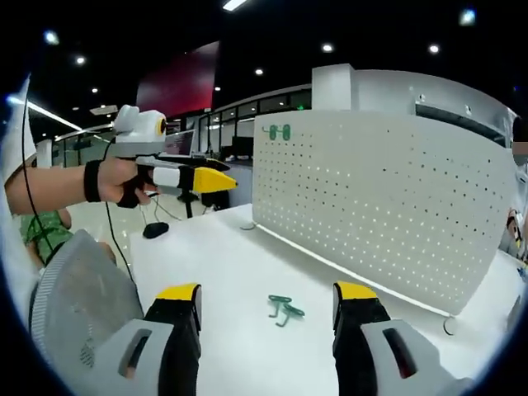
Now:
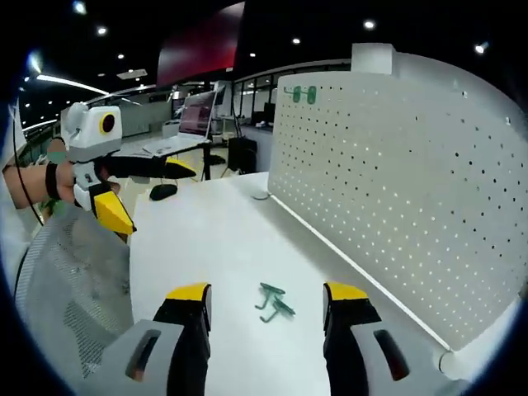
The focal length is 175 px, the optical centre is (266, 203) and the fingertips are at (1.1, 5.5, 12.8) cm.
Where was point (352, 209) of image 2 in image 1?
[332, 223]
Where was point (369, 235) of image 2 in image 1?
[350, 242]
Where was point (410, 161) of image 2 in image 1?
[378, 176]
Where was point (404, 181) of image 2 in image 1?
[377, 194]
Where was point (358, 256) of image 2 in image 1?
[344, 261]
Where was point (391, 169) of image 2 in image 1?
[363, 186]
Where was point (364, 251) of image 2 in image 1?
[348, 256]
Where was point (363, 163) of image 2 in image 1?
[336, 185]
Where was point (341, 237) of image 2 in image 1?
[327, 248]
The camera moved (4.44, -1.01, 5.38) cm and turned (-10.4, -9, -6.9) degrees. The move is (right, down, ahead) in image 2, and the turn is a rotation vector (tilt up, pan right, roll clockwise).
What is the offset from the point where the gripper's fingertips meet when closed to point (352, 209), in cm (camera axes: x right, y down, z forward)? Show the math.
Match in image 1: (332, 223)
Lens distortion: too large to triangulate
Depth: about 30.7 cm
Right of the camera: about 16.5 cm
Down from the camera: about 1.0 cm
From the fingertips = (right, down, depth) - fingertips = (16.5, 1.0, 30.7) - (1.1, 5.5, 12.8) = (15.4, -4.5, 17.9) cm
Between the fingers? no
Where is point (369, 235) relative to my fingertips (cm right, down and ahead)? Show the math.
Match in image 1: (350, 242)
Lens distortion: too large to triangulate
Depth: about 28.2 cm
Right of the camera: about 19.1 cm
Down from the camera: about 5.9 cm
From the fingertips = (right, down, depth) - fingertips = (19.1, 5.9, 28.2) - (1.1, 5.5, 12.8) = (18.0, 0.4, 15.4) cm
Between the fingers? no
